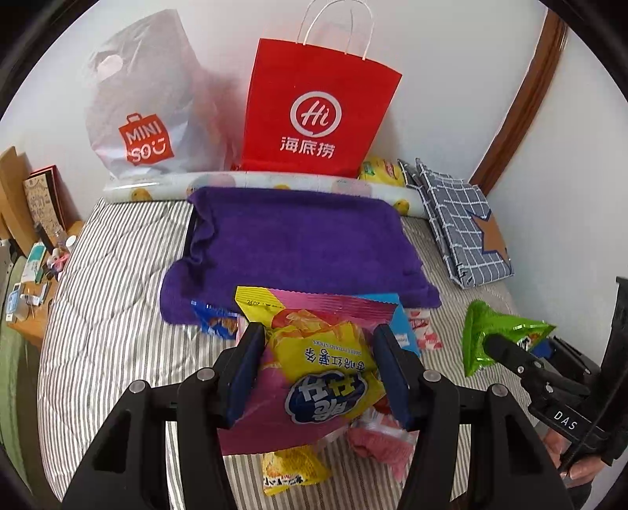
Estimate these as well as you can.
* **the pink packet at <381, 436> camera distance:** 18 centimetres
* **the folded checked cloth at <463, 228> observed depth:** 47 centimetres
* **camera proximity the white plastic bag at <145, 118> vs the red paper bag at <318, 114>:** the white plastic bag
